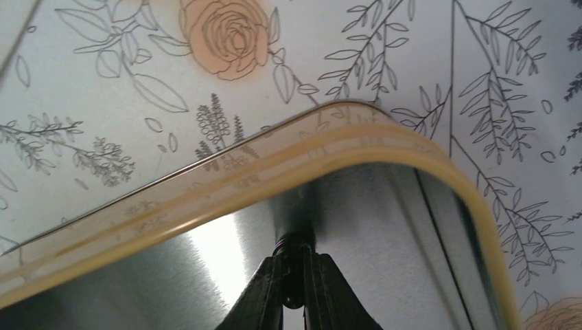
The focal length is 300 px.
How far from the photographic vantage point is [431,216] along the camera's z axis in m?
0.103

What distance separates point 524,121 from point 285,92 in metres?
0.077

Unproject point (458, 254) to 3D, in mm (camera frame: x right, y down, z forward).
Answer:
(61, 32, 108)

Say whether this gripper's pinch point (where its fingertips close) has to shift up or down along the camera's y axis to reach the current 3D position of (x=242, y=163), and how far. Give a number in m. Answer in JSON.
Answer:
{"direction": "up", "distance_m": 0.035}

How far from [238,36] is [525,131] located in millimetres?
96

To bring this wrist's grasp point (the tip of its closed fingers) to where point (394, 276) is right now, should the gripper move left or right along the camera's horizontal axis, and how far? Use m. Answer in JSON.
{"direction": "right", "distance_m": 0.037}

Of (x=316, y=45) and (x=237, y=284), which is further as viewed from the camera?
(x=237, y=284)

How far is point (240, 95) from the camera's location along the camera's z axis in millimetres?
97

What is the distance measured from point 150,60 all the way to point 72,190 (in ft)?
0.202

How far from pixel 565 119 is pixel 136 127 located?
5.54 inches

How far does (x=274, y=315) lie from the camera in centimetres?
7.1

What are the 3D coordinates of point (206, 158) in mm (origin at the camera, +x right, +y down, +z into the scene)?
(-31, -3, 105)

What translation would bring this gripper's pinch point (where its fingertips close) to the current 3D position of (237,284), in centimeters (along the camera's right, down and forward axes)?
(-2.4, 1.2, 2.2)

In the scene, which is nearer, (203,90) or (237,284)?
(203,90)

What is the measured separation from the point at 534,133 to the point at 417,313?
77 millimetres

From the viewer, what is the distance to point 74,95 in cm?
10.1

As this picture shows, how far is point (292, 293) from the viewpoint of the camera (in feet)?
0.285

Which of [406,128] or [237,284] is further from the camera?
[237,284]

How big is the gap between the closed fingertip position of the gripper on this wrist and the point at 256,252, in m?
0.023

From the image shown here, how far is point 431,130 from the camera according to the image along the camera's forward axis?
9.6cm

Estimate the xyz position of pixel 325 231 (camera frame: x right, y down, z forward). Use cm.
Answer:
(1.2, 2.3, 10.7)

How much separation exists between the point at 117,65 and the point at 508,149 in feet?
0.433

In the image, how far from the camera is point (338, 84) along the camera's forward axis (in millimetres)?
93

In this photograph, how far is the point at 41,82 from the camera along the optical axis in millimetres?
100

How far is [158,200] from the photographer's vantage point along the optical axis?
0.343ft
